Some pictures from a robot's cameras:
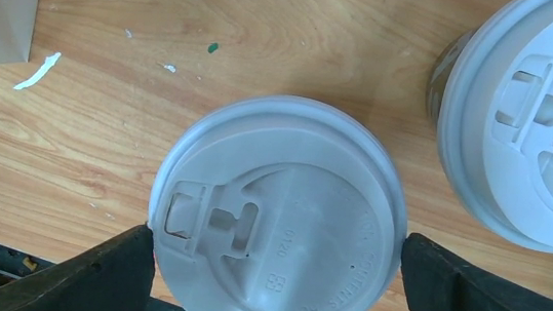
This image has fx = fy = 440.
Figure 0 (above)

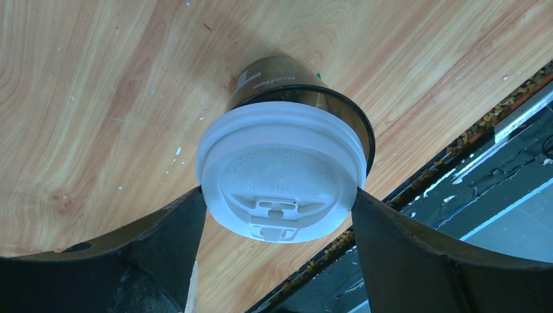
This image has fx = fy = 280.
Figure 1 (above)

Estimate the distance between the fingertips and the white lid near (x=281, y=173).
Close to 0.023 m.
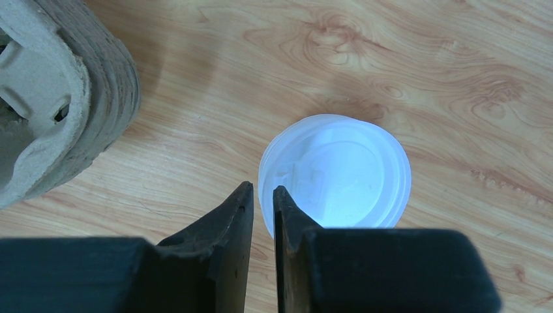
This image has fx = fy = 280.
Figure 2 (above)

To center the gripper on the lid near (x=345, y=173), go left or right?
Right.
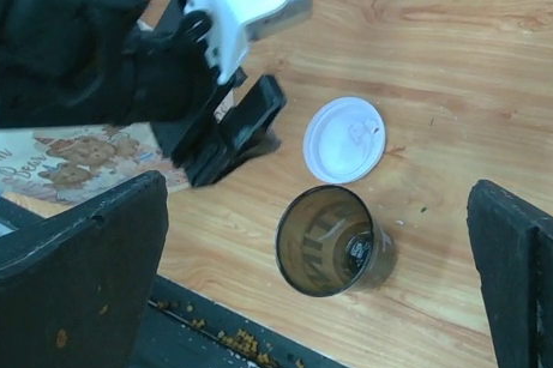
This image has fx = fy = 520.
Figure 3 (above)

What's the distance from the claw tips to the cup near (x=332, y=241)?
Distance is 0.352 m.
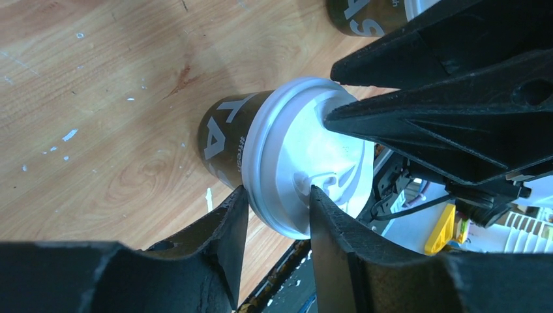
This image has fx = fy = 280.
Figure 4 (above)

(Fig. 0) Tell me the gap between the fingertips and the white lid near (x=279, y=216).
approx 0.011 m
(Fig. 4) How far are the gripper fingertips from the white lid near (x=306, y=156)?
Close to 0.026 m.
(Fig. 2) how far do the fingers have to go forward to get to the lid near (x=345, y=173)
Roughly 0.022 m.
